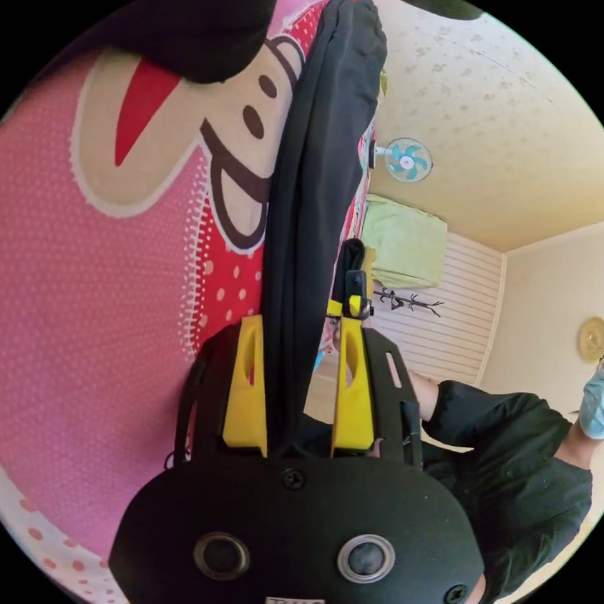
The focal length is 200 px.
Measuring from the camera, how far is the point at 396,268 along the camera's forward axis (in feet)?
7.414

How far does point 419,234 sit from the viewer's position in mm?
2187

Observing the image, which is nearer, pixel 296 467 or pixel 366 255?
pixel 296 467

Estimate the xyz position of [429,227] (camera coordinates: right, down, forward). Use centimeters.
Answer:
(158.6, -96.5, 216.9)

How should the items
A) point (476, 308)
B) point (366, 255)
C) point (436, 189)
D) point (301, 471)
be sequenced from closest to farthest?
point (301, 471), point (366, 255), point (436, 189), point (476, 308)

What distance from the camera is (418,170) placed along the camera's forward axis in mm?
1159

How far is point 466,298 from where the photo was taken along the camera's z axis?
237.2cm

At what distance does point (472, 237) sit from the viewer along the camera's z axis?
7.323ft

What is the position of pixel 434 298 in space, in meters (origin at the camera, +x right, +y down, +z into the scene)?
(1.840, -0.091, 2.469)

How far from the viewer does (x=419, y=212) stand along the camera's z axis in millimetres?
2158

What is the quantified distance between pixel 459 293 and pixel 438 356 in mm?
961

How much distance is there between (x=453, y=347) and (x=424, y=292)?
96.9 centimetres

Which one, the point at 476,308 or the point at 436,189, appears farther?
the point at 476,308

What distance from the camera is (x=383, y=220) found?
221.2 cm

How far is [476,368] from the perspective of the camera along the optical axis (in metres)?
2.360

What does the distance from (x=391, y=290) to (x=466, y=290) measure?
122.1cm

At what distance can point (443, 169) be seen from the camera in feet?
4.342

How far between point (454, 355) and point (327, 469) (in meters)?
3.380

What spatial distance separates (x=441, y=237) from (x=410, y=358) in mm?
1712

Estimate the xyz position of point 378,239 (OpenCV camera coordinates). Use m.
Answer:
(0.903, -0.752, 2.239)

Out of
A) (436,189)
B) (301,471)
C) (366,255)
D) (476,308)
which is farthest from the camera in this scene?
(476,308)

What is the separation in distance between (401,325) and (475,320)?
1.259 meters
